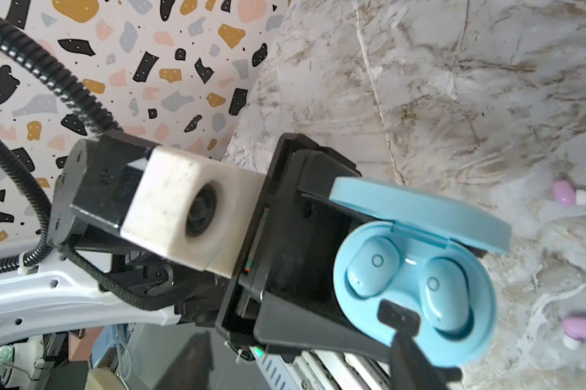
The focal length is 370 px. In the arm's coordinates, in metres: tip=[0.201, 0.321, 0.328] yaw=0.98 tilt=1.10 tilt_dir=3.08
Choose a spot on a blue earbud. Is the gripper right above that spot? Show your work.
Blue earbud: pixel (375, 265)
Where the gripper would land: (560, 323)
Offset right in the picture: about -0.004 m
Offset up in the picture: about 0.024 m
Picture right, in the arm's axes = (cos(yaw), sin(yaw)) = (cos(0.98), sin(0.98)) = (0.557, 0.830)
Picture up, in the arm's axes = (-sin(yaw), cos(yaw)) = (-0.830, 0.557)
Move = offset right * picture right + offset up * picture up = -0.004 * (0.557, 0.830) + 0.024 * (-0.830, 0.557) = (-0.022, 0.010) m
Goal = tip + move = (0.201, 0.321) + (-0.022, 0.010) = (0.179, 0.331) m
Distance to move = sqrt((-0.022)^2 + 0.010^2) = 0.024 m
Lined up (within 0.02 m)? 0.024 >= 0.02, so no
